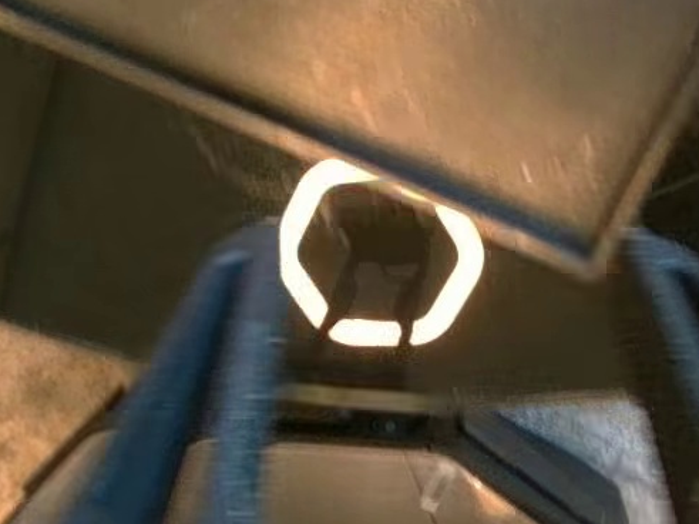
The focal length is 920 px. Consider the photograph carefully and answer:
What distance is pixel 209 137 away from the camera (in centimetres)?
30.5

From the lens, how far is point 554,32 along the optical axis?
264 mm

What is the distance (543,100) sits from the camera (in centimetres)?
27.3

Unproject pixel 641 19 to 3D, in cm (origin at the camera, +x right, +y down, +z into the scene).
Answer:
(8.3, -6.8, 25.8)

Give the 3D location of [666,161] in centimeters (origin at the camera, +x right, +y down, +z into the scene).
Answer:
(9.7, -3.0, 27.7)

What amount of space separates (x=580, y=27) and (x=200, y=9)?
0.115m

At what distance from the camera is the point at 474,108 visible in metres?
0.279

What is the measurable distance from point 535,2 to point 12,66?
0.174 m

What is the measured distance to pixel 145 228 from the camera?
1.070ft

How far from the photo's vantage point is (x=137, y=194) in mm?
321

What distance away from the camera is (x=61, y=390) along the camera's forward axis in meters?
0.928

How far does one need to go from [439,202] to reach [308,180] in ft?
0.152

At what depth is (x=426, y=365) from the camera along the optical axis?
0.322 metres

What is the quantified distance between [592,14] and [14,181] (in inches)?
8.07

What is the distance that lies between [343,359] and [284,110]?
92mm

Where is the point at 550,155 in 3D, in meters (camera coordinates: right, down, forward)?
(0.062, -0.032, 0.279)

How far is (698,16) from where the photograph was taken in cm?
25.4
